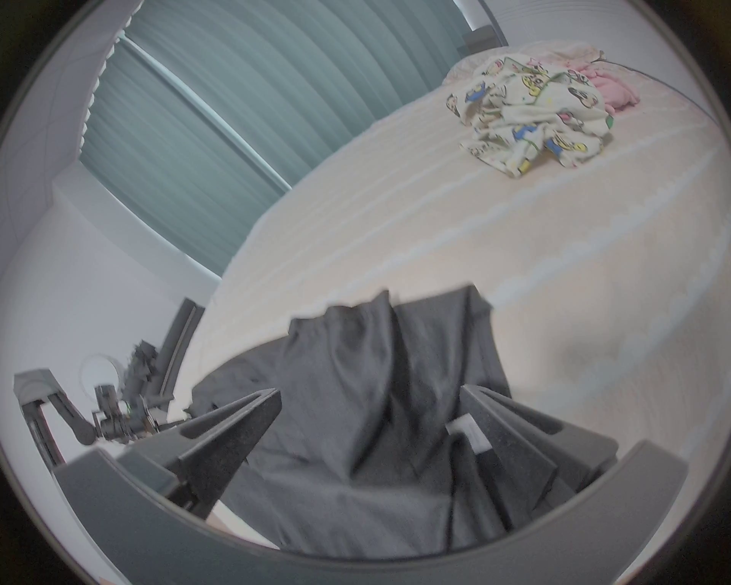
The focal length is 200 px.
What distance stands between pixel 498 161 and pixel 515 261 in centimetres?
15.2

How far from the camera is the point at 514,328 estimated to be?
0.107 m

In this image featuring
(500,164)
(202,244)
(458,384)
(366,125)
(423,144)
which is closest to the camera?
(458,384)

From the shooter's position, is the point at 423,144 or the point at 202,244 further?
the point at 202,244

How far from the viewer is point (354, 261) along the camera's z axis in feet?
0.831

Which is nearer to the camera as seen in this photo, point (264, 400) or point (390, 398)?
point (264, 400)

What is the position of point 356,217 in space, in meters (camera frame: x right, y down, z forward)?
(-0.013, -0.127, 0.319)

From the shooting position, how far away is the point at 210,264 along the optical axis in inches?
78.09

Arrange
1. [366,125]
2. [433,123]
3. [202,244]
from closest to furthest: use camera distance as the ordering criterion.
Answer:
[433,123] → [366,125] → [202,244]

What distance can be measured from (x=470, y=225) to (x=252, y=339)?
1.229 feet

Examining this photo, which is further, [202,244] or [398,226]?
[202,244]

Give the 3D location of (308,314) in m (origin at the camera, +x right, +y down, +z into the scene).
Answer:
(-0.073, 0.028, 0.252)

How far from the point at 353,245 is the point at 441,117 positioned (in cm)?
44.1

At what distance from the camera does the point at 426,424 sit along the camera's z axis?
10.6cm

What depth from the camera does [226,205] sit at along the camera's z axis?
1503 millimetres

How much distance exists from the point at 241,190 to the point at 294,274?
1.664m

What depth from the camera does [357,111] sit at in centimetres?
104.1

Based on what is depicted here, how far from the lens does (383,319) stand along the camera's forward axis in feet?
0.527

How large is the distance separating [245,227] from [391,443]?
84.10 inches

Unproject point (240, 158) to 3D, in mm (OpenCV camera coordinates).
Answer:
(-983, -1067, 1213)

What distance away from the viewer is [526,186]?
0.149 metres

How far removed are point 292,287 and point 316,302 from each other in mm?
92

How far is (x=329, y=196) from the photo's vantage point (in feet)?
1.623
